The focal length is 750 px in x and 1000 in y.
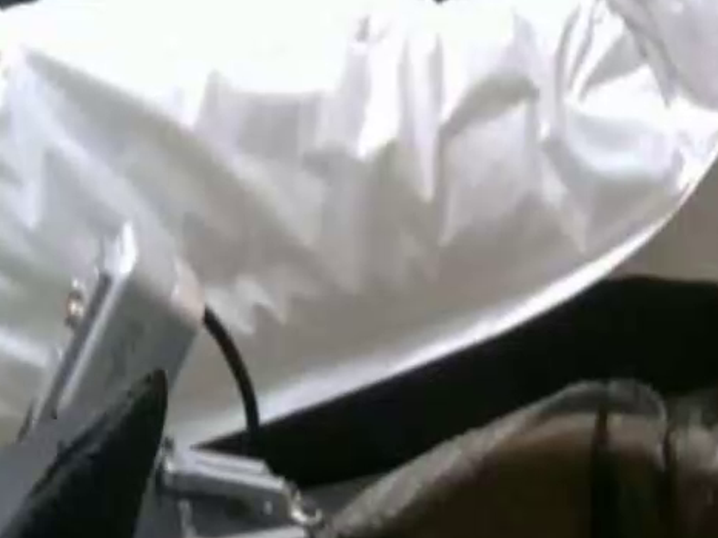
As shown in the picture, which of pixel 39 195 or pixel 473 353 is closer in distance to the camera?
pixel 39 195

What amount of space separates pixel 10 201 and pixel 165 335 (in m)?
0.494

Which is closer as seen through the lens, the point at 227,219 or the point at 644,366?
the point at 227,219

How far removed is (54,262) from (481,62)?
399 mm

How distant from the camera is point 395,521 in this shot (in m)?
0.270

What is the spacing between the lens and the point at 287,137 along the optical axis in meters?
0.674

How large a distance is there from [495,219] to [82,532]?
63.0 cm

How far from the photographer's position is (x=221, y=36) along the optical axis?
693mm

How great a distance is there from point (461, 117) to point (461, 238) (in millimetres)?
82

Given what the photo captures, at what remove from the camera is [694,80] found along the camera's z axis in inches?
28.02

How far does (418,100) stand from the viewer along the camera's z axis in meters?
0.690

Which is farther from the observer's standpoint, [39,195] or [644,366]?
[644,366]

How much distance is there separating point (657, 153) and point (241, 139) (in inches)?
15.18

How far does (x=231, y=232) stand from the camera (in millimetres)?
676

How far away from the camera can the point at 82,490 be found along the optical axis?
3.72 inches

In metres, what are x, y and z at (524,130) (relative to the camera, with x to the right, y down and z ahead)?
(0.156, -0.097, 0.707)

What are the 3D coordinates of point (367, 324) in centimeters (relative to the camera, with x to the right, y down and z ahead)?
(0.9, 4.0, 70.8)

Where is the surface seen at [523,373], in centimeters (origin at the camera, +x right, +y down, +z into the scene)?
(17.8, 8.5, 79.6)

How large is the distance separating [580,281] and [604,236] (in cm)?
4.0

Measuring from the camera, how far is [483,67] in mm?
709

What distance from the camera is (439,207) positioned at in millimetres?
689
